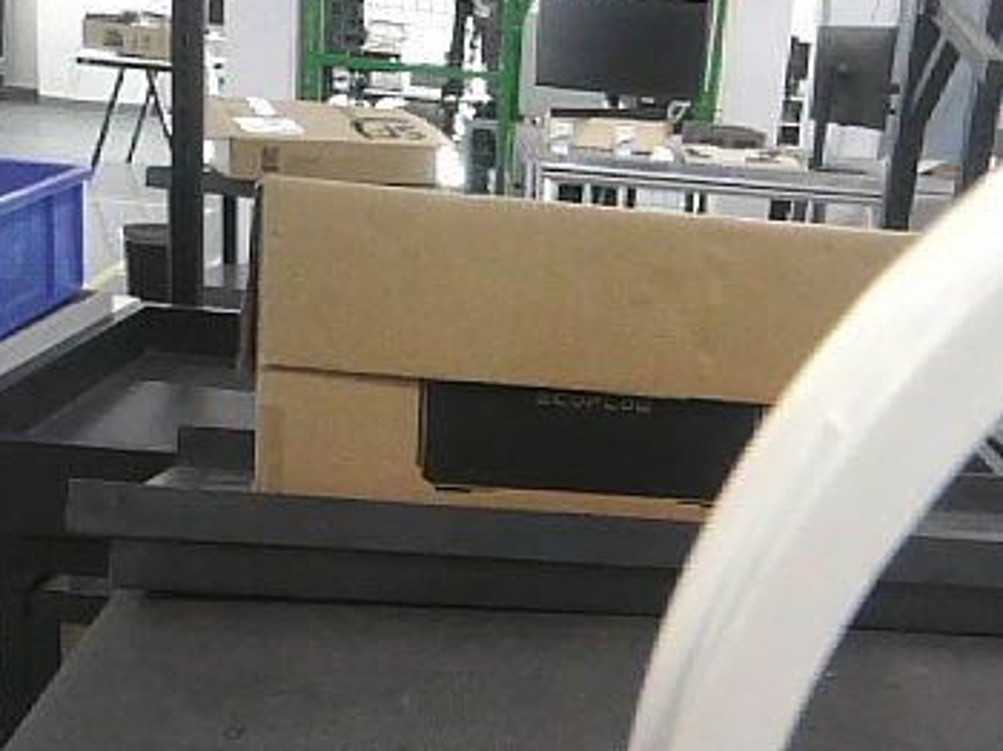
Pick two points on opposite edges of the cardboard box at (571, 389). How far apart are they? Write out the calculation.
True size ~ 20.9 cm
Endpoints: (561, 507), (588, 207)
Size in the image = sqrt((588 - 561)**2 + (507 - 207)**2) = 301 px
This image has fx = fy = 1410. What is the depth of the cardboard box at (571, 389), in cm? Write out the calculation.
Distance = focal length * true size / size in the image = 1410 * 20.9 / 301 = 97.9 cm
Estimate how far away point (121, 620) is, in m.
0.933
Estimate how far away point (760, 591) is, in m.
0.084
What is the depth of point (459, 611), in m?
0.990
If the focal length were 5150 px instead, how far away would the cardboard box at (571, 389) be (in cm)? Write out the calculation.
Distance = focal length * true size / size in the image = 5150 * 20.9 / 301 = 357.6 cm
